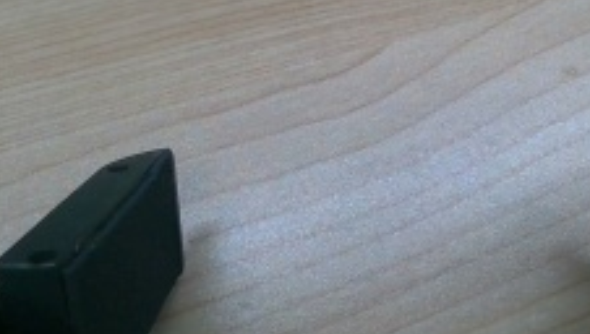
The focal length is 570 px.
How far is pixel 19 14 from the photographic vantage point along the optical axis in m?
0.14

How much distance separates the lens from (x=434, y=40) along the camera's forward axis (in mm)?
131

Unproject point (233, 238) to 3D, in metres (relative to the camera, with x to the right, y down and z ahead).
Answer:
(-0.012, 0.014, 0.114)

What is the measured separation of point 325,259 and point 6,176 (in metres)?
0.07

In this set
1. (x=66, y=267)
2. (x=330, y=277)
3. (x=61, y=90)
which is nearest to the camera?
(x=66, y=267)

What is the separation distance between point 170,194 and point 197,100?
0.04 metres

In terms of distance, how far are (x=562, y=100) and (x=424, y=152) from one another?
0.04m

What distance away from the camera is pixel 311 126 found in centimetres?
12.4

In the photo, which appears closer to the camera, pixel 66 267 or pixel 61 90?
pixel 66 267

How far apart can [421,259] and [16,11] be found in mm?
112

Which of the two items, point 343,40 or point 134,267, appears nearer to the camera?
point 134,267

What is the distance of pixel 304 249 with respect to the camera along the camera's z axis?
0.11 meters

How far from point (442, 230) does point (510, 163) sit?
22 mm

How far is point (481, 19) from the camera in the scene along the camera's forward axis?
13.3cm

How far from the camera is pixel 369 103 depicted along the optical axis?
125 mm

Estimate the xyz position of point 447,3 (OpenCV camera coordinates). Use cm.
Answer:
(3.8, -4.0, 13.6)

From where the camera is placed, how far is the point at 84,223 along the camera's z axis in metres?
0.07

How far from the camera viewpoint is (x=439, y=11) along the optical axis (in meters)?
0.14

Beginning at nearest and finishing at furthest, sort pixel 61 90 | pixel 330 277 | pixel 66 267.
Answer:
pixel 66 267
pixel 330 277
pixel 61 90

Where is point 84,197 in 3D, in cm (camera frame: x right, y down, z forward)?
(-2.8, 0.4, 7.8)

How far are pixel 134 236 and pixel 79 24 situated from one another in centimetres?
8.1

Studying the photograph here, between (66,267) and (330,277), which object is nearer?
(66,267)

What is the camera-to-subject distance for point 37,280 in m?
0.06
